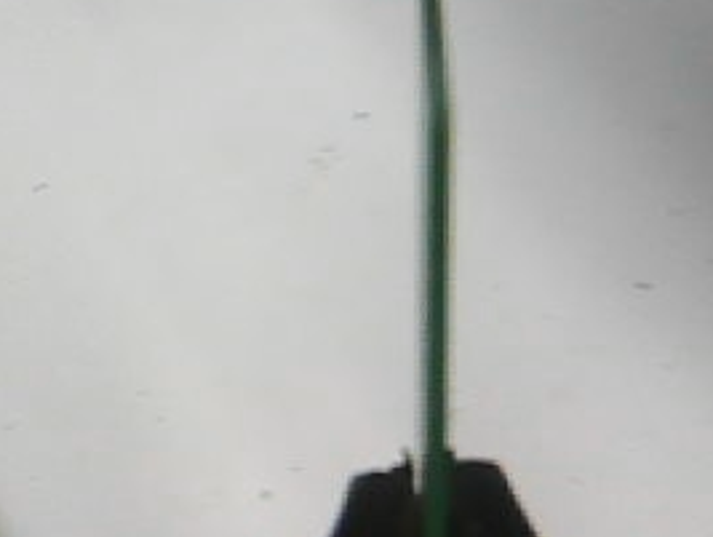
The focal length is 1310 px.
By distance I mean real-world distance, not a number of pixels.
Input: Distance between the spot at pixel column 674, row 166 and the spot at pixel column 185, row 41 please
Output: 0.146 m
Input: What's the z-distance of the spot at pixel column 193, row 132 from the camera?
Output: 0.366 m
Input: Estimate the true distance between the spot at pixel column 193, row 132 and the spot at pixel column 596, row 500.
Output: 0.150 m
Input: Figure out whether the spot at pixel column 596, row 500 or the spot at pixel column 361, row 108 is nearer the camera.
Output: the spot at pixel column 596, row 500
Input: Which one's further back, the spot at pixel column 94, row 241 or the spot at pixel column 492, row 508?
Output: the spot at pixel column 94, row 241
